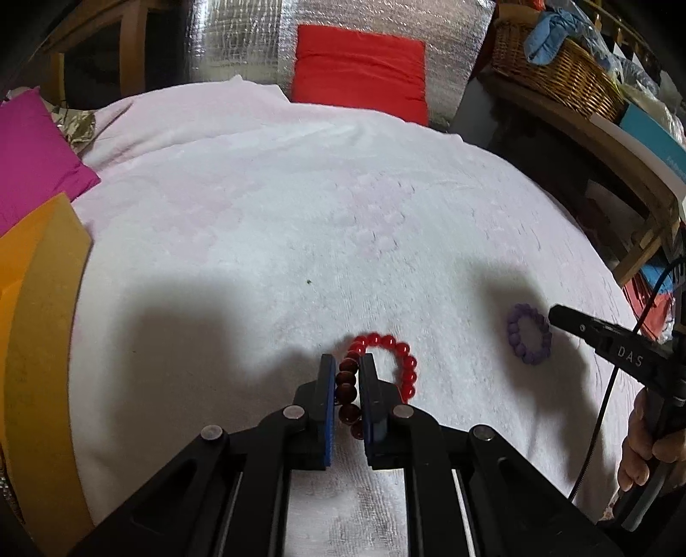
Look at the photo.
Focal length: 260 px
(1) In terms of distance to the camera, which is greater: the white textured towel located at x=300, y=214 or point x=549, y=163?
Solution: point x=549, y=163
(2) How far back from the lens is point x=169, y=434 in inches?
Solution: 4.1
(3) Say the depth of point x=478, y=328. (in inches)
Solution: 7.0
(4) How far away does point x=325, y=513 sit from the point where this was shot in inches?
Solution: 3.8
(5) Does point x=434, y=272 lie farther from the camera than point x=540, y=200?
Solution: no
